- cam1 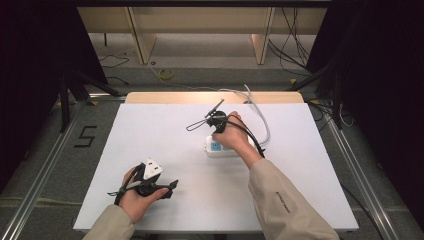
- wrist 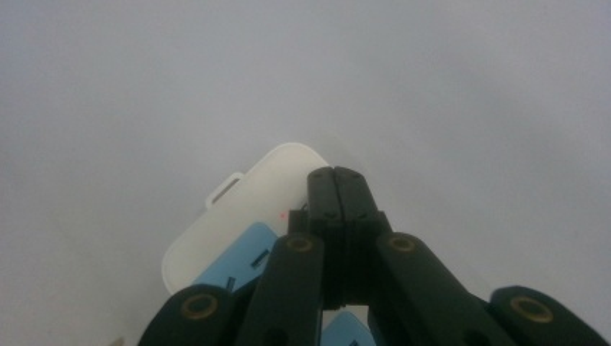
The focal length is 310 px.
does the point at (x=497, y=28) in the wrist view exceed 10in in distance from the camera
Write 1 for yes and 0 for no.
0

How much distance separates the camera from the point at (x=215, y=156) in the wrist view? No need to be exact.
Looks like 6in.

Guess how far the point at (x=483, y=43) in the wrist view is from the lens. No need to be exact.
Around 6in.

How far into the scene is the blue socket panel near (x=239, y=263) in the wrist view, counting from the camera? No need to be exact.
Approximately 4in.

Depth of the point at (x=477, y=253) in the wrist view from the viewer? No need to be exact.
It's 6in away.

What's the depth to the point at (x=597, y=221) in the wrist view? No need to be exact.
I'd say 6in.

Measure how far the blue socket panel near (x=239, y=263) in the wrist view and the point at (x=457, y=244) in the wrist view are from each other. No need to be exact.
Best guess: 4in.

